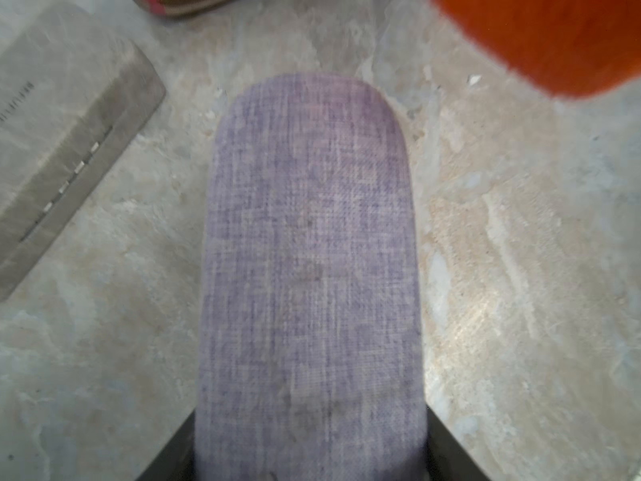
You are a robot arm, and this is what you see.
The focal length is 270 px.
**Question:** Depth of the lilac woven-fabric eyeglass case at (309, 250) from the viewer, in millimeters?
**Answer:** Estimated at 67 mm.

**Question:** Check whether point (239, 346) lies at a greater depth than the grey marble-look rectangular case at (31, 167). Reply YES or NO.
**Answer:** NO.

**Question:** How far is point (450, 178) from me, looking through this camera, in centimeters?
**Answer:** 16.5 cm or so.

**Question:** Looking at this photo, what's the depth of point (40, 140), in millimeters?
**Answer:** Looks like 134 mm.

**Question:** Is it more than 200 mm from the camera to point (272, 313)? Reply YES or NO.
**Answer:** NO.

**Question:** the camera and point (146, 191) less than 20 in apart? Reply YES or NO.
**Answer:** YES.

